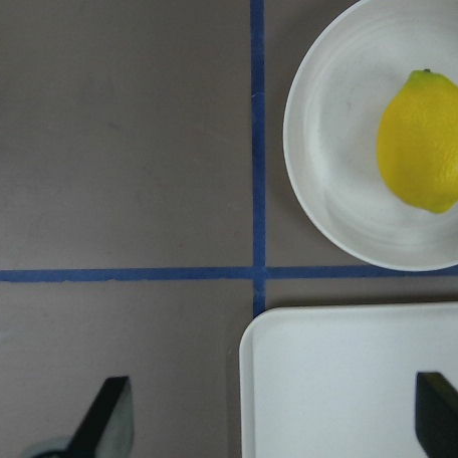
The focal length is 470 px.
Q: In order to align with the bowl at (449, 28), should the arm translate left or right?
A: right
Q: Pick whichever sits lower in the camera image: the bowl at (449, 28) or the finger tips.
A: the finger tips
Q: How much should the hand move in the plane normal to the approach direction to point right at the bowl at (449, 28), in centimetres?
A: right: 14.1 cm, up: 17.6 cm
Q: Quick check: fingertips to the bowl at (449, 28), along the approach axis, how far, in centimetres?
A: approx. 19.8 cm
